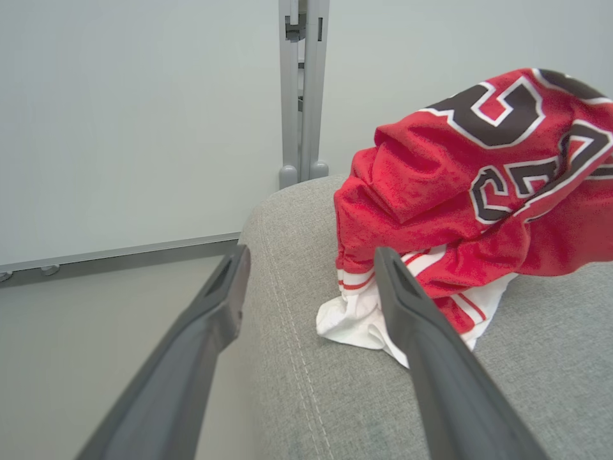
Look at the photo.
What is the depth value of the surface at (605, 395)? -> 6.3 inches
What is the depth value of the surface at (225, 299)? -> 3.5 inches
What is the depth value of the surface at (362, 199)? -> 7.6 inches
What is the depth value of the surface at (608, 316)? -> 7.7 inches
What is the depth value of the surface at (337, 36)? -> 20.9 inches
What is the depth value of the surface at (232, 234)? -> 27.7 inches
What's the range from the camera to the surface at (297, 78)? -> 22.4 inches
Calculate the distance from the surface at (297, 78) to the surface at (362, 199). -> 18.1 inches
